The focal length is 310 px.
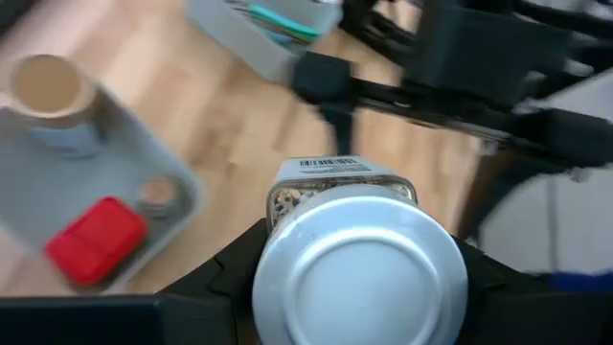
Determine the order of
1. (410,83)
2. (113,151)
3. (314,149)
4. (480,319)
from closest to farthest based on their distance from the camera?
(480,319)
(410,83)
(113,151)
(314,149)

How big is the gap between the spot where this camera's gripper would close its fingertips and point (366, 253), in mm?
45

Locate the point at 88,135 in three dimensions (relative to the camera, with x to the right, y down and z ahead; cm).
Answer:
(-20.9, -3.8, 29.2)

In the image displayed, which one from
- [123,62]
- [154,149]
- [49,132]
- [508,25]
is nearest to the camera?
[508,25]

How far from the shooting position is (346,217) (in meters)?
0.064

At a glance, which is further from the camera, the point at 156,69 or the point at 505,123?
the point at 156,69

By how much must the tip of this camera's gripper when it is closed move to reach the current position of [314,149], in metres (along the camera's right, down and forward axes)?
(-0.002, -0.057, 0.361)

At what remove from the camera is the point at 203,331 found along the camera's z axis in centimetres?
4.8

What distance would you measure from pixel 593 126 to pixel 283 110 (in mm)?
363

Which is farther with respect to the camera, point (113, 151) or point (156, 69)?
point (156, 69)

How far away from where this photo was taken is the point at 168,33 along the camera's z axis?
42.1 cm

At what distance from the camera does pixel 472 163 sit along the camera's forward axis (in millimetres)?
624

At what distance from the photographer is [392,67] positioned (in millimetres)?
598

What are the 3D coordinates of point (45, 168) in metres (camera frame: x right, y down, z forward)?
(-0.276, -0.008, 0.320)

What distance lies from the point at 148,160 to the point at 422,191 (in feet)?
1.412

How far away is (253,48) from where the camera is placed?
0.423 meters

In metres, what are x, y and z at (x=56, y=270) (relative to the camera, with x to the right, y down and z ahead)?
(-0.251, 0.094, 0.303)

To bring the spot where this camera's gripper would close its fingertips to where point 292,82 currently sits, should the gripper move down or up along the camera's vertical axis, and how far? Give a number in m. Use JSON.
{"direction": "up", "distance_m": 0.075}

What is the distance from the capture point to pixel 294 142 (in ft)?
1.507

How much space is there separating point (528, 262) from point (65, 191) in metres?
2.252

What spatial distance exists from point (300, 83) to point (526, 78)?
0.375ft

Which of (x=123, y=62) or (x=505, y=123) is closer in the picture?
(x=505, y=123)

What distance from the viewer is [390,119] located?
557 millimetres

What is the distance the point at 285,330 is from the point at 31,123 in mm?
295

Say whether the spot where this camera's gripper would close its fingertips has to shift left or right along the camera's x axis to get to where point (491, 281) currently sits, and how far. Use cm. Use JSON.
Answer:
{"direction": "right", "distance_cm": 2.7}

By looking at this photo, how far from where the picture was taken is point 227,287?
0.201 ft

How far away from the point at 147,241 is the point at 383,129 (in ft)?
1.317
